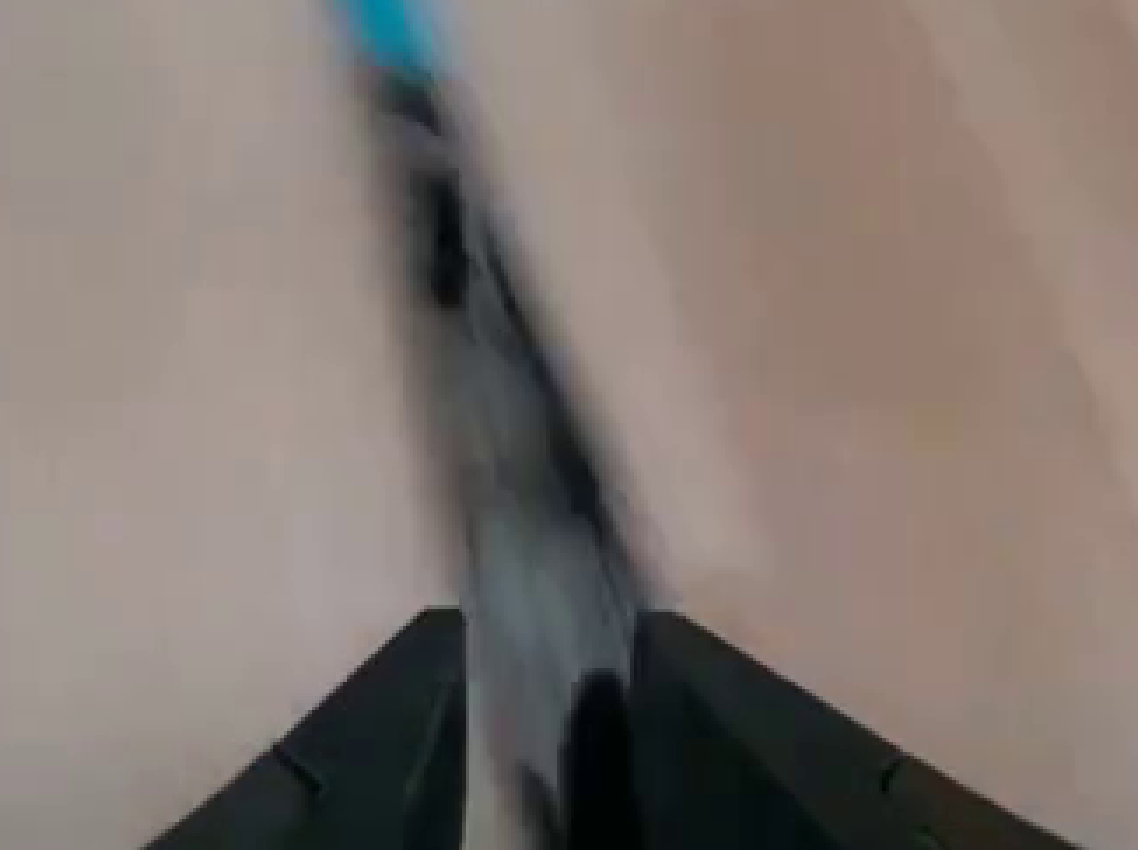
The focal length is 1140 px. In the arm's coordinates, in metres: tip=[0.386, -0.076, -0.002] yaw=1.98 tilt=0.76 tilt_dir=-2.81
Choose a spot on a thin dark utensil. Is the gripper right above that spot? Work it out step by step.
Thin dark utensil: pixel (495, 442)
Going straight down, the gripper lands at: (538, 689)
Error right in the picture ~ -0.005 m
Error up in the picture ~ 0.028 m
Picture right, in the arm's axes = (cos(yaw), sin(yaw)) = (cos(1.98), sin(1.98)) = (-0.398, 0.917)
Picture up, in the arm's axes = (-sin(yaw), cos(yaw)) = (-0.917, -0.398)
Move = error right * picture right + error up * picture up = -0.005 * (-0.398, 0.917) + 0.028 * (-0.917, -0.398) = (-0.024, -0.016) m
Target = tip + move = (0.386, -0.076) + (-0.024, -0.016) = (0.362, -0.092) m
Length of the move = sqrt((-0.024)**2 + (-0.016)**2) = 0.029 m
Lined up (within 0.02 m)? 0.029 >= 0.02, so no
